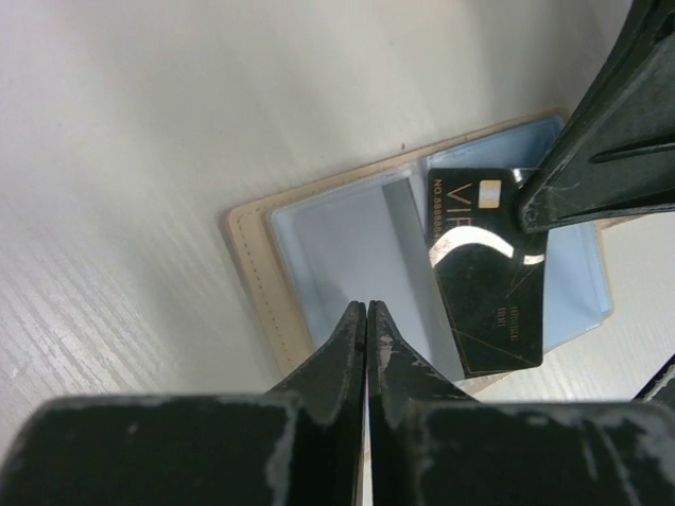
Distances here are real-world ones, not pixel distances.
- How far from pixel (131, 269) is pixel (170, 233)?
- 1.6cm.
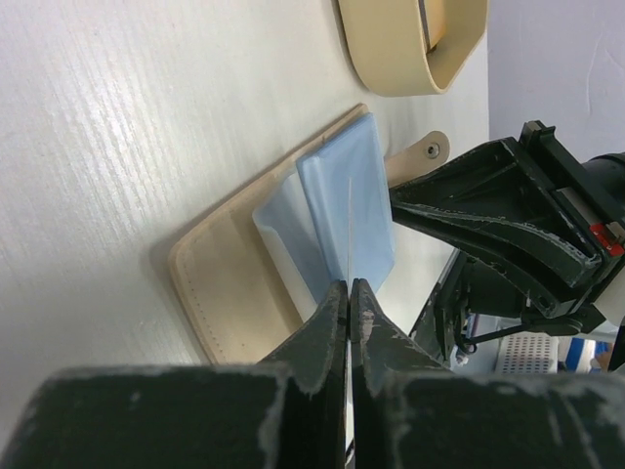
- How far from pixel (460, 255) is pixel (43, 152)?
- 42.5cm.
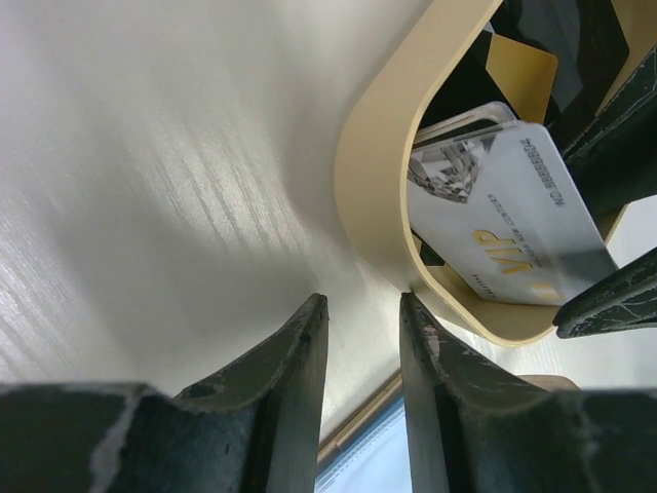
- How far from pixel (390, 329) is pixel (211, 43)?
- 11.2cm.
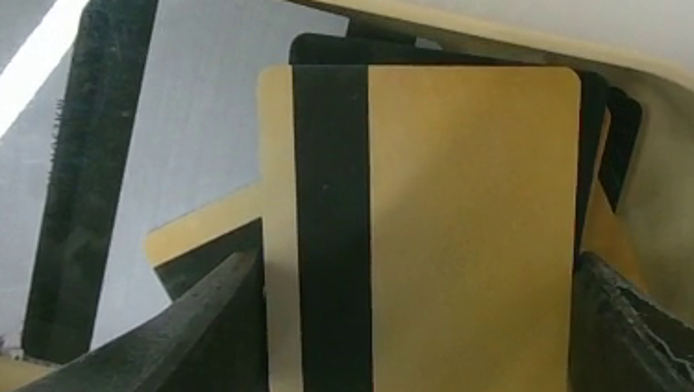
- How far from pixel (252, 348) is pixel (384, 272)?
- 2.5cm.
